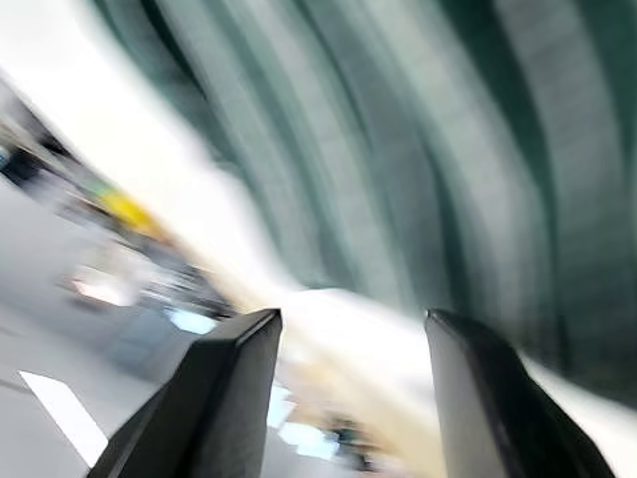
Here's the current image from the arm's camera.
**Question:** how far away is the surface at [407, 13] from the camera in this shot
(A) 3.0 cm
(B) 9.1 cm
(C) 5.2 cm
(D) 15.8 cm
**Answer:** (B) 9.1 cm

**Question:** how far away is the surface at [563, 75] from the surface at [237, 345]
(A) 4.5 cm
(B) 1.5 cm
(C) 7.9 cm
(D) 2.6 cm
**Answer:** (C) 7.9 cm

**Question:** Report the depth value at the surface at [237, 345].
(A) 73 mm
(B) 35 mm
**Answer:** (A) 73 mm

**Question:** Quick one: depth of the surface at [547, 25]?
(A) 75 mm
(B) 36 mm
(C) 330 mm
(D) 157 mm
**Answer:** (A) 75 mm

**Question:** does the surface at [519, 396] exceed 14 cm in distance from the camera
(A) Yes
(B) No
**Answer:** (B) No

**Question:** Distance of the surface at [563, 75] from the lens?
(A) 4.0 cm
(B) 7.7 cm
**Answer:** (B) 7.7 cm

